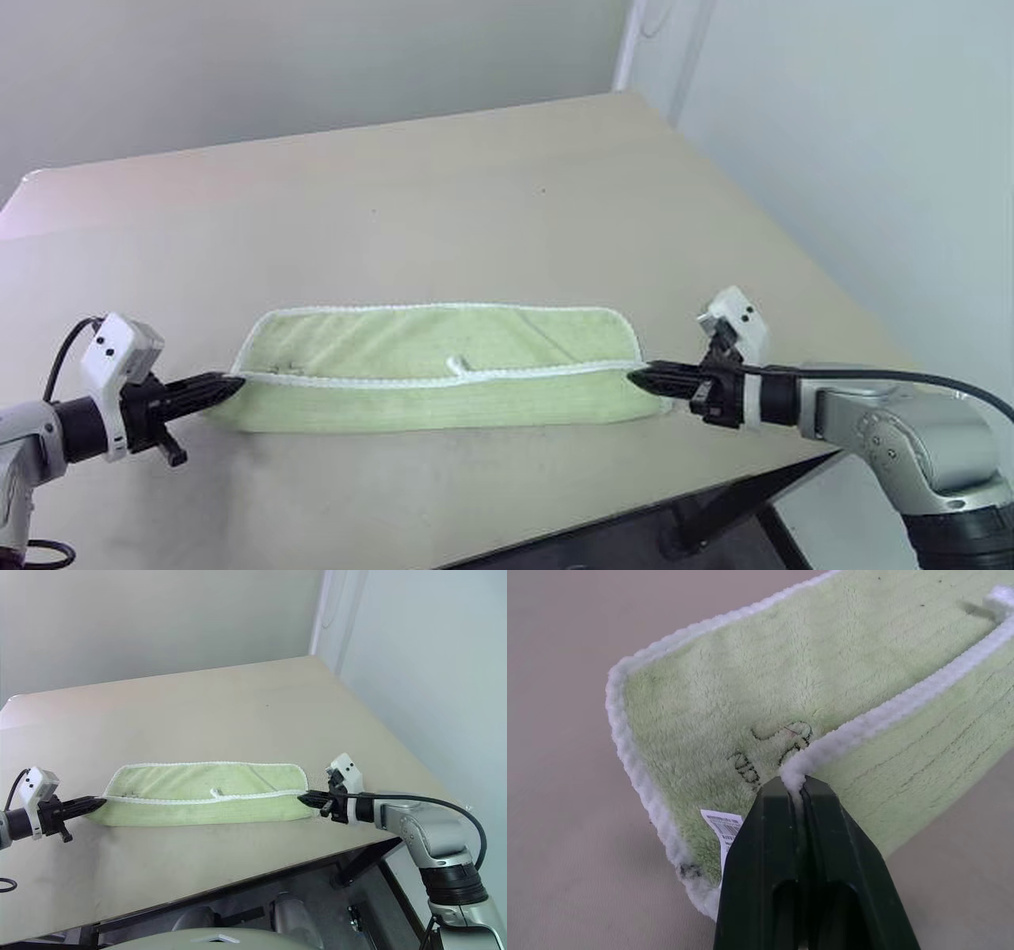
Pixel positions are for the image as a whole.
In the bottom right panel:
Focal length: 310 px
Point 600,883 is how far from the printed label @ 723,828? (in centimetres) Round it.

Just about 5 cm.

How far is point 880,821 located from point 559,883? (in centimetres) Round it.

approx 12 cm

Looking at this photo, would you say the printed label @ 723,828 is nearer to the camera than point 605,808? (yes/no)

Yes

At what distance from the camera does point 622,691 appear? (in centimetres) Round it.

That's 13 cm.

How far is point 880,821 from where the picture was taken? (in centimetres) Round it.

Maybe 11 cm.

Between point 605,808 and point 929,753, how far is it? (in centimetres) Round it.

About 13 cm apart.

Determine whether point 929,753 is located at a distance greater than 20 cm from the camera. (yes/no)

No

